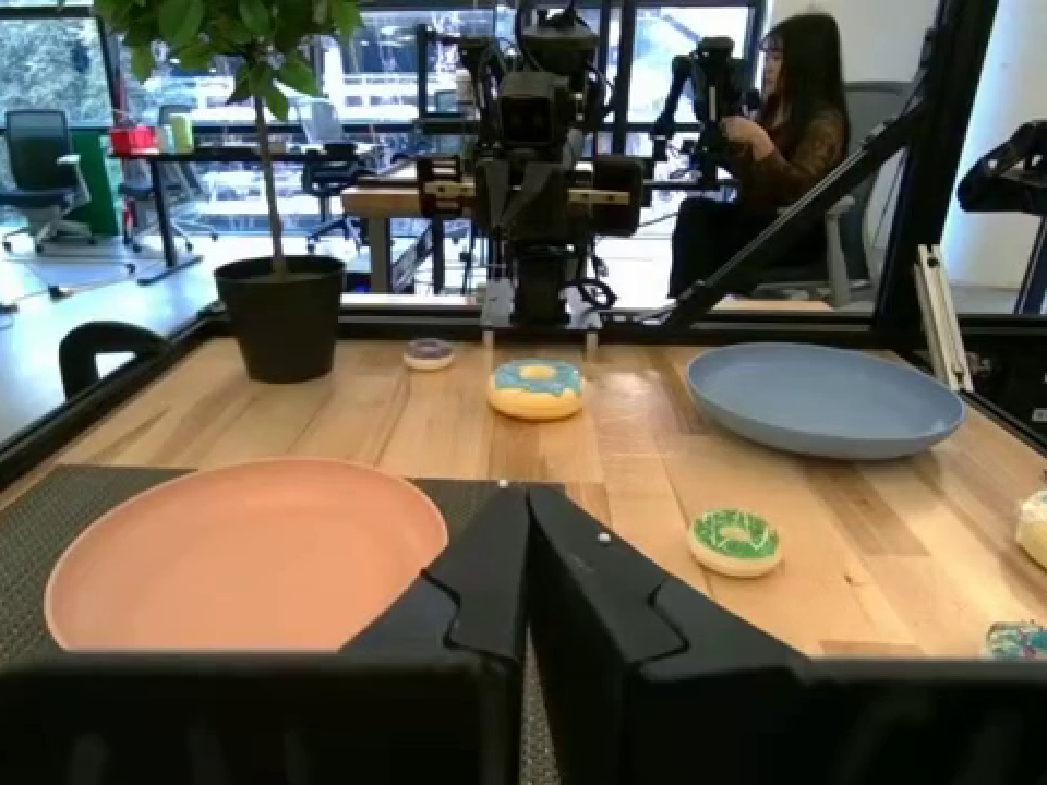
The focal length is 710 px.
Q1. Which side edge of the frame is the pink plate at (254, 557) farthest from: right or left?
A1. right

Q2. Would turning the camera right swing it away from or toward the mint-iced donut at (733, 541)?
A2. toward

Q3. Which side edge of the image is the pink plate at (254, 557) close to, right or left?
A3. left

